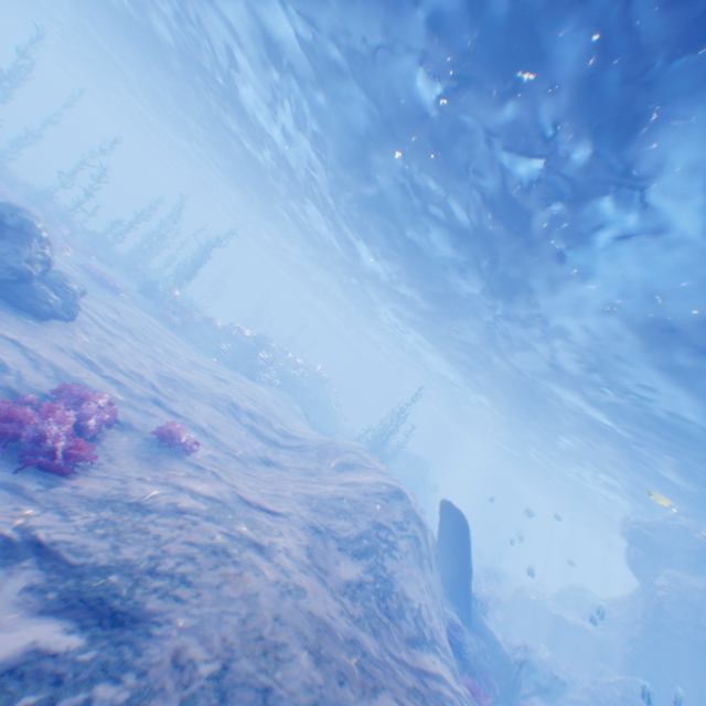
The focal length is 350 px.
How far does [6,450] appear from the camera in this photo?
5816mm

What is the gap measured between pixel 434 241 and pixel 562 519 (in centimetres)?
6577

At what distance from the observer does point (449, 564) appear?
1503 centimetres

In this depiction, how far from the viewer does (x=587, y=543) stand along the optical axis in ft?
211

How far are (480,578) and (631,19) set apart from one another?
35321 mm

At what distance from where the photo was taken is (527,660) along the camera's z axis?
1986 cm

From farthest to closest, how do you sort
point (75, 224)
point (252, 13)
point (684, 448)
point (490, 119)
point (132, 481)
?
point (75, 224)
point (684, 448)
point (252, 13)
point (490, 119)
point (132, 481)

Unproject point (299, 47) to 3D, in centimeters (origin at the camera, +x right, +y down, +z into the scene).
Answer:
(-195, -1110, 1284)

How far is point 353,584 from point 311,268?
125 feet

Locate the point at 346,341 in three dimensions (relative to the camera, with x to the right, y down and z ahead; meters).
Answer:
(-1.30, -2.48, 75.69)

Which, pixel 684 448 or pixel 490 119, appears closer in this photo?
pixel 490 119

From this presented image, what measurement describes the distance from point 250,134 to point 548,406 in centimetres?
2633

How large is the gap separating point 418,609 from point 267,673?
16.0 ft

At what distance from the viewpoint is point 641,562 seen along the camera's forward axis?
2075 centimetres

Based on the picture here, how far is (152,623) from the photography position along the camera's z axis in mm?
3896

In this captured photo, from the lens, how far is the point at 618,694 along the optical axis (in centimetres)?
1565

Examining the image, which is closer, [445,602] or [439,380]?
[445,602]

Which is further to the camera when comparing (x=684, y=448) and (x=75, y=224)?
(x=75, y=224)

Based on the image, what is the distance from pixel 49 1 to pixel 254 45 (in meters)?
31.6

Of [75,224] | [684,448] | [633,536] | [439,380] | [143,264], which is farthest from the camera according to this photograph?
[439,380]

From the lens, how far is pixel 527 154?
9.82m

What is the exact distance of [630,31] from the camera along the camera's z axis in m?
6.38

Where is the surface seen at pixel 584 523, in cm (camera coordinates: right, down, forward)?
(3288, 2425, 5022)
